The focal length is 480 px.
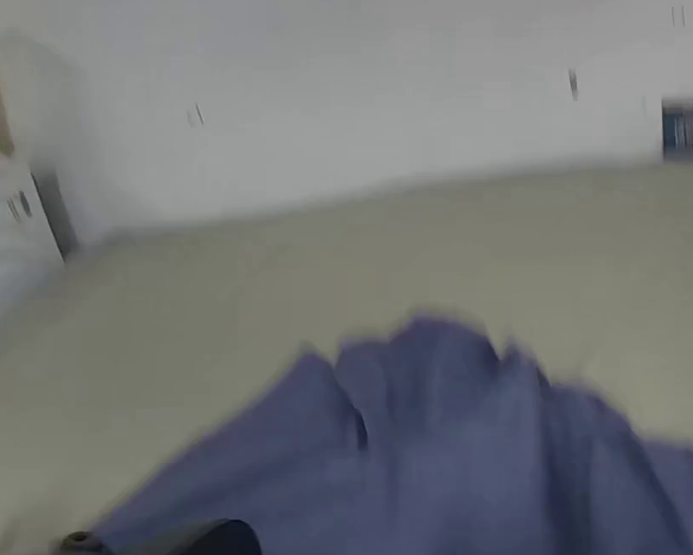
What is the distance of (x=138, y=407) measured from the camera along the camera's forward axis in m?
0.563

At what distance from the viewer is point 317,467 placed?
0.399 m

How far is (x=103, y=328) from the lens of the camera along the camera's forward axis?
0.798 metres

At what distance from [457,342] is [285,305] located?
297mm

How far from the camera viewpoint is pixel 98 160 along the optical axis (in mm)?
1408

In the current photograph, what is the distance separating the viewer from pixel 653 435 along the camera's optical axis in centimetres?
31.1

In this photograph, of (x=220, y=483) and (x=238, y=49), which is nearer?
(x=220, y=483)

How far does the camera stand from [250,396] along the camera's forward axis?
52.2 centimetres

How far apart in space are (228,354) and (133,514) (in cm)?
24.3

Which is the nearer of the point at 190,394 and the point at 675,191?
the point at 190,394

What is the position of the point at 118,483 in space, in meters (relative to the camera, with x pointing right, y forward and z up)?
(-0.250, 0.453, -0.200)

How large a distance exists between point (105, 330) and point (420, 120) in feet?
2.664

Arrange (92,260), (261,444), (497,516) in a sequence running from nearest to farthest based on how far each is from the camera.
(497,516), (261,444), (92,260)

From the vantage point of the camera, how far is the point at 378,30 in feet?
3.438

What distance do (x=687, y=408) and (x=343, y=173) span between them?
1.023 m

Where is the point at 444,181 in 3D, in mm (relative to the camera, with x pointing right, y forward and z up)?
(206, 1023, 209)

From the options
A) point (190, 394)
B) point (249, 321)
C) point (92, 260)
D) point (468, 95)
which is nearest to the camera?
point (190, 394)

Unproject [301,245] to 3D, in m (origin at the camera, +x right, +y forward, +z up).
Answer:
(-0.082, 0.884, 0.057)

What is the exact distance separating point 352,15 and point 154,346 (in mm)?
829

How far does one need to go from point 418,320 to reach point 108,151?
1278mm

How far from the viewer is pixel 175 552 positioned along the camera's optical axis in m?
0.075

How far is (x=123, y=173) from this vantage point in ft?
4.602
